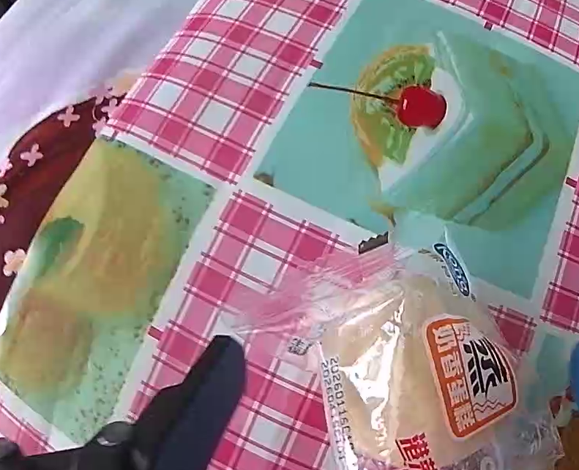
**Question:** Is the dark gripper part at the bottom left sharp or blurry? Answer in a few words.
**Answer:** Blurry and out of focus

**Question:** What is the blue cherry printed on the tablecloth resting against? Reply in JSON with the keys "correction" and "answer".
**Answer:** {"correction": "The printed cherry is red, not blue.", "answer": "It is against a pale green, cake-like dessert, next to a slice of kiwi."}

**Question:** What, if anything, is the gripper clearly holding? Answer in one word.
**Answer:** Nothing

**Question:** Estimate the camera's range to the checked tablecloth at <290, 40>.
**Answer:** 184 millimetres

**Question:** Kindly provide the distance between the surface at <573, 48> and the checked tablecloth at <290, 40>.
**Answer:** 137 millimetres

